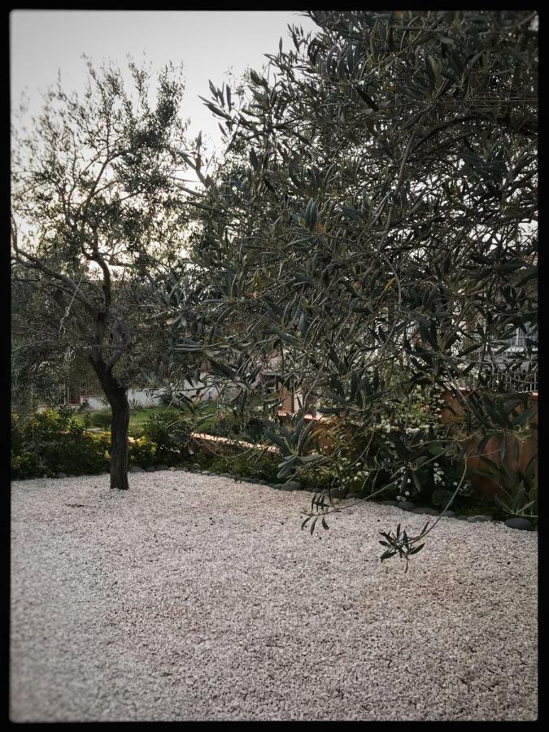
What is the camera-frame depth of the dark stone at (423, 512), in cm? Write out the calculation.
Opposite edges: (412, 510), (438, 513)
Actual span parallel to the image plane ≈ 25.1 cm
Span in pixels = √((438 - 412)² + (513 - 510)²) = 26 px
Focal length ≈ 530 px
Depth = focal length · actual span / span in pixels = 530 · 25.1 / 26 = 511.7 cm
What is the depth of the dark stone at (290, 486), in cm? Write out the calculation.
Opposite edges: (280, 484), (301, 487)
Actual span parallel to the image plane ≈ 23.0 cm
Span in pixels = √((301 - 280)² + (487 - 484)²) = 21 px
Depth = focal length · actual span / span in pixels = 530 · 23.0 / 21 = 580.5 cm
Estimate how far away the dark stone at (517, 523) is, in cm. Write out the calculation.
Opposite edges: (504, 521), (534, 526)
Actual span parallel to the image plane ≈ 27.1 cm
Span in pixels = √((534 - 504)² + (526 - 521)²) = 30 px
Depth = focal length · actual span / span in pixels = 530 · 27.1 / 30 = 478.8 cm
